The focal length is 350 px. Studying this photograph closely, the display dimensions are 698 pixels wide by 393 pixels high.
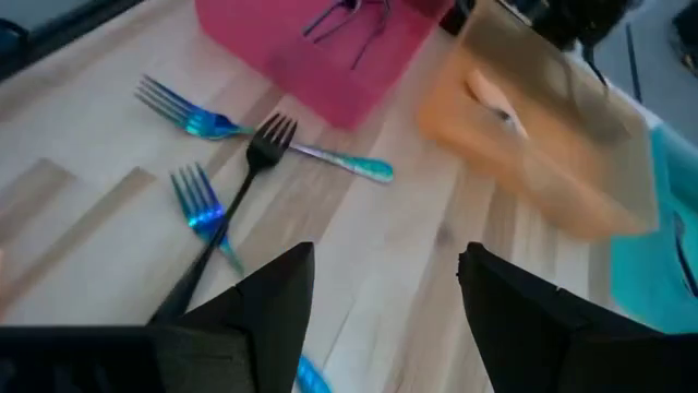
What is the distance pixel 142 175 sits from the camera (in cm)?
23.4

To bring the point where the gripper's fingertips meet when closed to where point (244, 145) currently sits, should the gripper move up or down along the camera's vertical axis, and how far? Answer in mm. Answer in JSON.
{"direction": "up", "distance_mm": 59}

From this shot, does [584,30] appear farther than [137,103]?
Yes

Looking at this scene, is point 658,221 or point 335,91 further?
point 658,221

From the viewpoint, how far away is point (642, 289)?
0.34 meters

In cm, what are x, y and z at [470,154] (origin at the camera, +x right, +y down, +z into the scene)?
(11.8, -4.4, 35.5)

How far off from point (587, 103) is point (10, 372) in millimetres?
547

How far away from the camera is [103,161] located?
22.8cm

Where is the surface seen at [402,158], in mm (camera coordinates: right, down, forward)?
(47, -37, 333)

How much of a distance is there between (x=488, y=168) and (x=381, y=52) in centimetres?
16.9

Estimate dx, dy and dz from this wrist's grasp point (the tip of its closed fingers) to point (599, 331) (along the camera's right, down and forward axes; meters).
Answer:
(0.030, 0.003, -0.052)

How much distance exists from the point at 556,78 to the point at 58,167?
0.51 m

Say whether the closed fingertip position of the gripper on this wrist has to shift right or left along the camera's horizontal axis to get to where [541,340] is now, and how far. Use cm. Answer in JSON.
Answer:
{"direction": "right", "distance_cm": 2.4}

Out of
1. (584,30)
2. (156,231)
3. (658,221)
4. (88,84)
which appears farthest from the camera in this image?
(584,30)

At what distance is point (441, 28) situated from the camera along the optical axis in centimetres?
45.7

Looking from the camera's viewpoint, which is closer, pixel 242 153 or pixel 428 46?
pixel 242 153

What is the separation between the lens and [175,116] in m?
0.26

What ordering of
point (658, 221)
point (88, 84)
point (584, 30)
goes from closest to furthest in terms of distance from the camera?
point (88, 84) → point (658, 221) → point (584, 30)

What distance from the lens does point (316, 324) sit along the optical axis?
238 millimetres

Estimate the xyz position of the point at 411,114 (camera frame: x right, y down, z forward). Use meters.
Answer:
(0.060, -0.087, 0.365)

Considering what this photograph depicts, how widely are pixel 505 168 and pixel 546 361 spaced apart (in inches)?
12.38

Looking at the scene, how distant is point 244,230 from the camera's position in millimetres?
246

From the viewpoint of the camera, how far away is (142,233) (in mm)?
219

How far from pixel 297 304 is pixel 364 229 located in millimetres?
200

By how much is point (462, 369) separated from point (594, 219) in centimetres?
21.0

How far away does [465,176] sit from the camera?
0.36 meters

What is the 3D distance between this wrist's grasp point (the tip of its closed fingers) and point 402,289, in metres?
0.18
